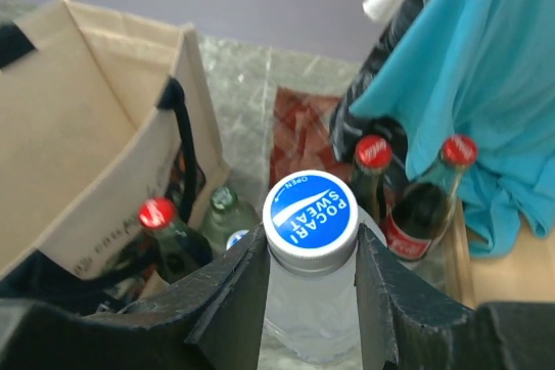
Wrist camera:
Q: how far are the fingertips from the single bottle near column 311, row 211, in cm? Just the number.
2.2

